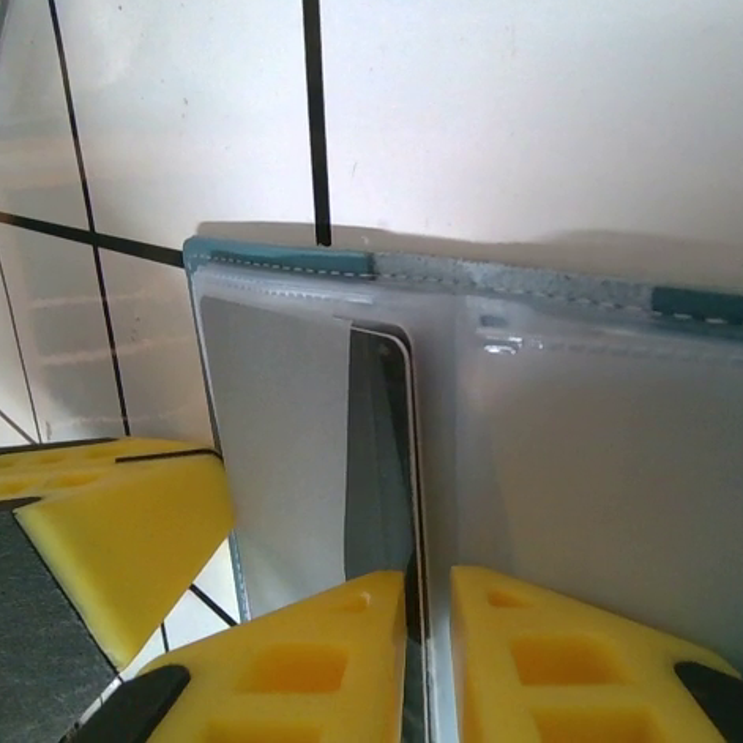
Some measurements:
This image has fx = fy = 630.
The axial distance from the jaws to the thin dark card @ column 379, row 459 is 0.4 inches.
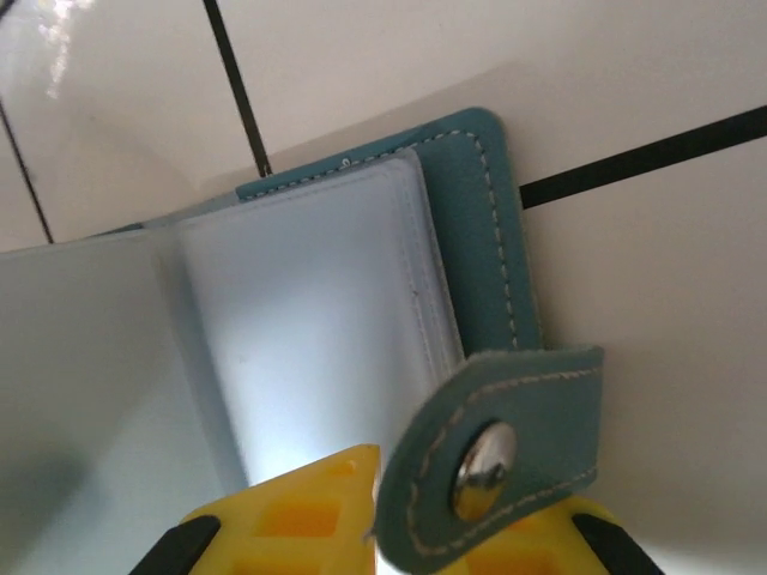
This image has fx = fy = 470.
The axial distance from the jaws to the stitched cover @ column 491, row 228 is 0.3 inches.
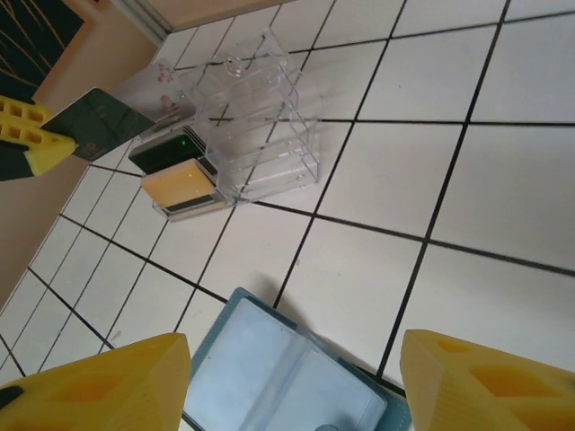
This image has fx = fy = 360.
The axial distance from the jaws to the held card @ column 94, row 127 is 8.6 inches.
